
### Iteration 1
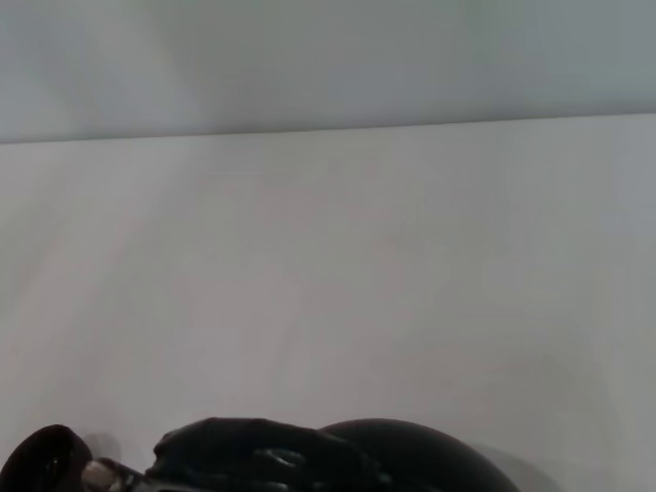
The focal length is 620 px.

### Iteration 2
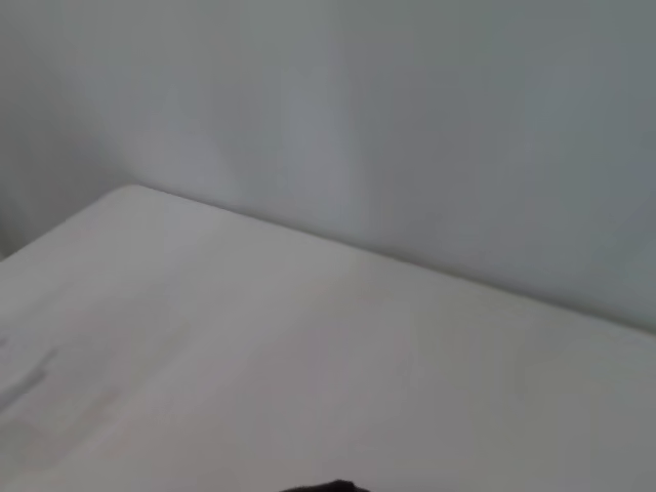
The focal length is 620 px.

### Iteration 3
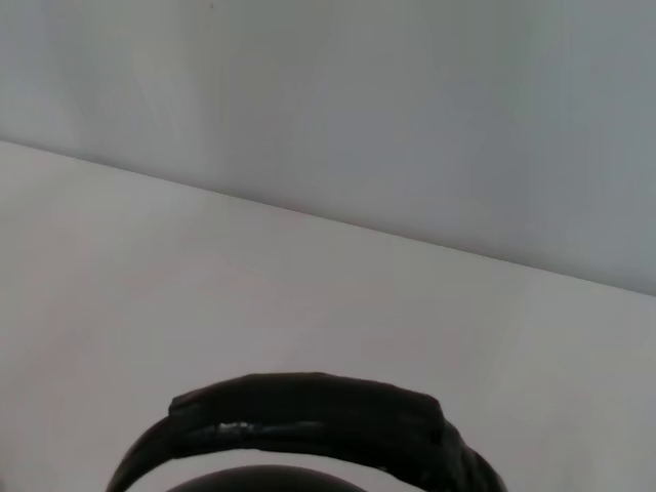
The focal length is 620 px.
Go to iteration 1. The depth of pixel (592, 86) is 41.5 centimeters.
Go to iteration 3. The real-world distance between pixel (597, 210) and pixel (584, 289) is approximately 5.1 centimeters.
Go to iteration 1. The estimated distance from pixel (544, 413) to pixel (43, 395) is 32.9 centimeters.
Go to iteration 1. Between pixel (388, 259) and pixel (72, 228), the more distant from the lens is pixel (72, 228).
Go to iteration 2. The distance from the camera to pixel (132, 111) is 70.3 centimeters.
